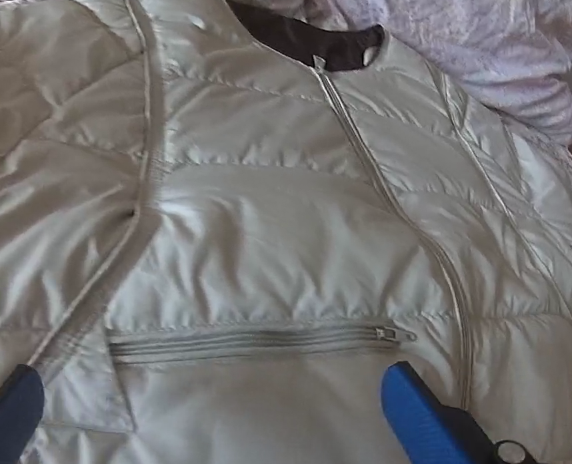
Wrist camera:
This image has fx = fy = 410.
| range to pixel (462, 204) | 28.3 cm |
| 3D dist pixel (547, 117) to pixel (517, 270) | 48.3 cm |
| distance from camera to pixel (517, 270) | 26.6 cm |
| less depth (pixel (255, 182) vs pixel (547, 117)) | pixel (255, 182) |
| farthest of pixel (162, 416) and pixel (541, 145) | pixel (541, 145) |
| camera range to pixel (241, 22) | 34.1 cm |
